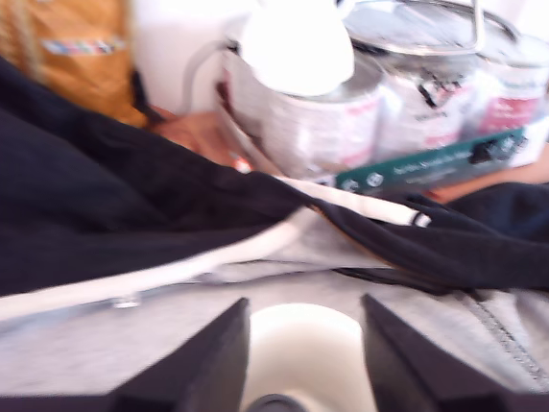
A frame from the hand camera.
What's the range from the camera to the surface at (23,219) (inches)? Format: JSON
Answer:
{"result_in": 11.0}
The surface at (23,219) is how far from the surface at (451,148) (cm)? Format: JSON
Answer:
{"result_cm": 35.5}
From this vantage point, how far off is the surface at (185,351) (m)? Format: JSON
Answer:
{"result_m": 0.098}
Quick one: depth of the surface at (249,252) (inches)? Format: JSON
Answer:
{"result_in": 12.3}
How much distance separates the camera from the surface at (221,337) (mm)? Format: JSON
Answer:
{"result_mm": 103}
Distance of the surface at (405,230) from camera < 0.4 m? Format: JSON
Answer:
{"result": true}
